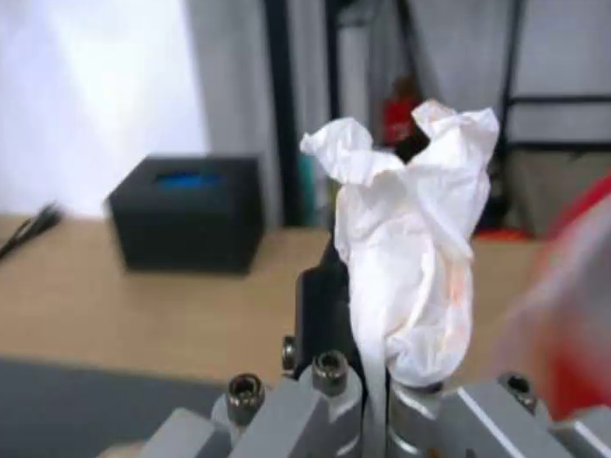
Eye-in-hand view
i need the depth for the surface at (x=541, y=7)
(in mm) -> The depth is 2730mm.
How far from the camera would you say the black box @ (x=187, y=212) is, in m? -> Close to 0.591m.
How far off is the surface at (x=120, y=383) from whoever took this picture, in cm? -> Approximately 48.9cm.
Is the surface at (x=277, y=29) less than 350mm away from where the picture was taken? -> no
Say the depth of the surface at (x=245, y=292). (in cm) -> The camera is 60.5cm from the surface at (x=245, y=292).
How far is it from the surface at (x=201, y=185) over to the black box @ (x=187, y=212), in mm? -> Just about 42mm.
